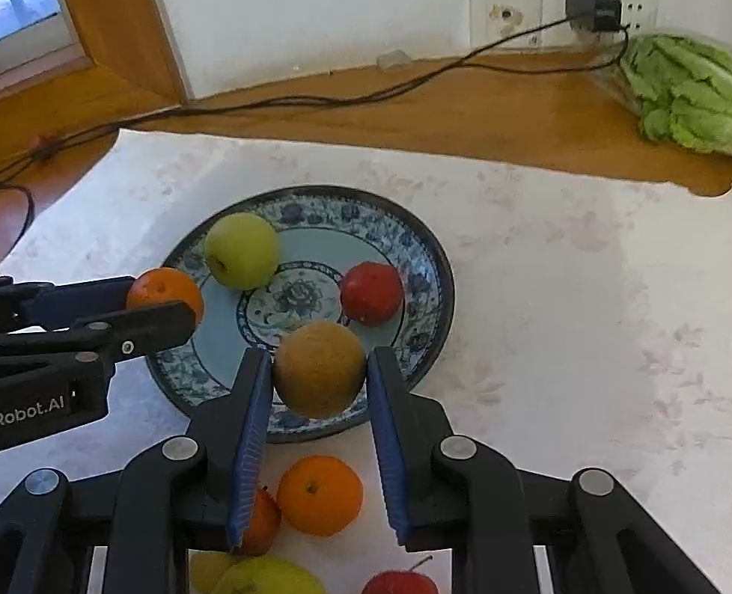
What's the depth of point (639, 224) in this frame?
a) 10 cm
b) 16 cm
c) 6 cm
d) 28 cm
d) 28 cm
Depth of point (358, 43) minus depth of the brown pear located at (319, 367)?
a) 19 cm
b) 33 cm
b) 33 cm
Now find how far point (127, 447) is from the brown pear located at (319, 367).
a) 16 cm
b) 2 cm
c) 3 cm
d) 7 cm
a) 16 cm
